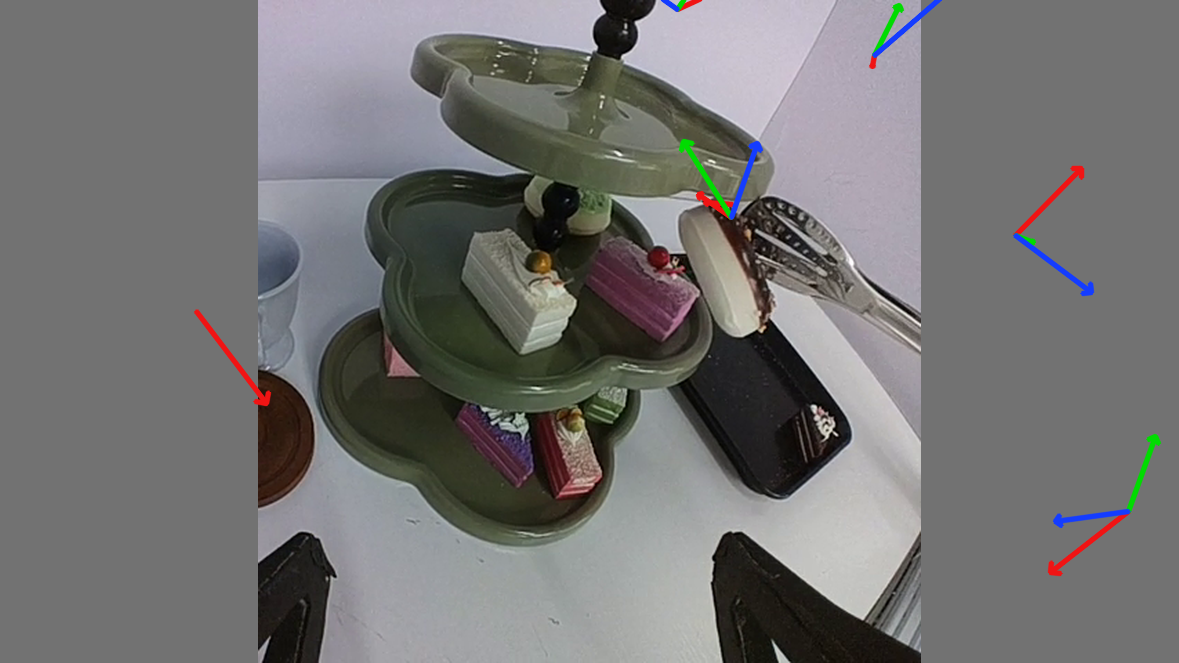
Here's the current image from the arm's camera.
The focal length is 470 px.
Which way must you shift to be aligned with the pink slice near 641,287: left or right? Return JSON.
{"result": "right"}
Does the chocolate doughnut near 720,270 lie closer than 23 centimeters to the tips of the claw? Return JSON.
{"result": true}
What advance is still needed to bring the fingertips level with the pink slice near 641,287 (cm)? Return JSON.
{"result_cm": 20.8}
